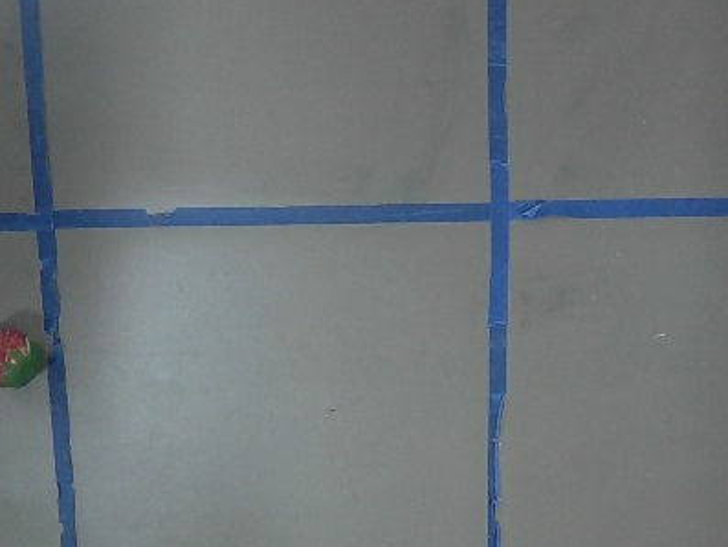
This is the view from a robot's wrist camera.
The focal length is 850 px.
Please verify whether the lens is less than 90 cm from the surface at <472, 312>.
yes
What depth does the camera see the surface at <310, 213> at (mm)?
465 mm
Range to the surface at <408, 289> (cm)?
46.6 cm
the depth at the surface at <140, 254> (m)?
0.472 m
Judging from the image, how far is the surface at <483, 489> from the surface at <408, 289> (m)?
0.122 m
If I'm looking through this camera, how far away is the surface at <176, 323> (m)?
0.475 m
